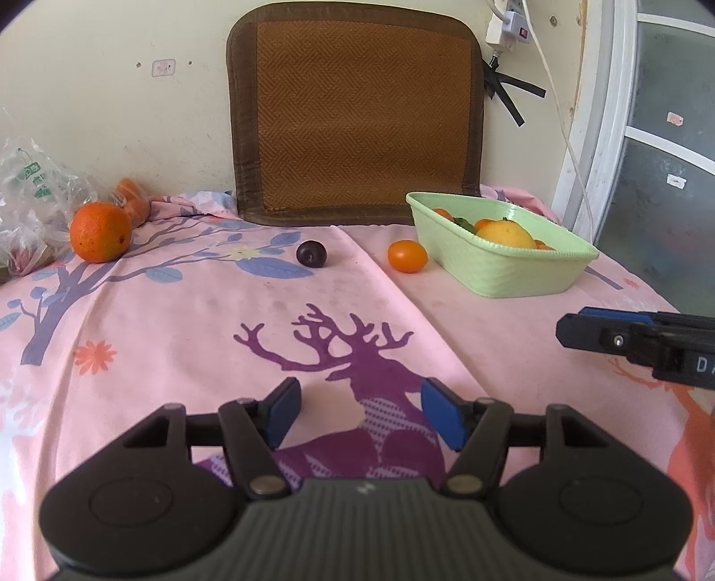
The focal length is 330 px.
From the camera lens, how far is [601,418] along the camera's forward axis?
0.17 m

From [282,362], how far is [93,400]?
0.12m

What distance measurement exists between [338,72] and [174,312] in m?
0.38

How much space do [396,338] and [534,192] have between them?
1.923 ft

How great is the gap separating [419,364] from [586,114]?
26.91 inches

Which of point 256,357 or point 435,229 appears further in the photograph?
point 435,229

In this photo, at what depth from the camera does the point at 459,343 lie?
21.7 centimetres

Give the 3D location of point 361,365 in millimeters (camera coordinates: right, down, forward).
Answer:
(-3, 34, 190)

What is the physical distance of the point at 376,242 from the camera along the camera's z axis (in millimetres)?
356

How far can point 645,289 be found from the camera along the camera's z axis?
367mm

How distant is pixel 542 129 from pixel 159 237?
689mm

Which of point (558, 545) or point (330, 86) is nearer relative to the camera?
point (558, 545)

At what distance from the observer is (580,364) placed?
210 millimetres

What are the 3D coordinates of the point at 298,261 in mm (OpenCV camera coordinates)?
(-60, -41, 293)

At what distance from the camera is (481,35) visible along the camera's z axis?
391mm

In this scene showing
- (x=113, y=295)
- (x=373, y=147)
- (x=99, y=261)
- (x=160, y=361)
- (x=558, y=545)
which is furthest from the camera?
(x=373, y=147)

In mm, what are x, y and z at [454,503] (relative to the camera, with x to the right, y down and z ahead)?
(16, 36, 52)

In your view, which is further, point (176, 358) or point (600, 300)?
point (600, 300)

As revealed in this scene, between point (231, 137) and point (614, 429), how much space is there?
524 millimetres

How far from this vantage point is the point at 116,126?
314mm

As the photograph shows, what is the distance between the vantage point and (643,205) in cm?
44.1

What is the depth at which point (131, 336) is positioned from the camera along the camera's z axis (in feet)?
0.59

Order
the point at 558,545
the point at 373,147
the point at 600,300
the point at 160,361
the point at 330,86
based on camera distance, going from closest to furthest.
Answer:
the point at 558,545 → the point at 160,361 → the point at 600,300 → the point at 330,86 → the point at 373,147
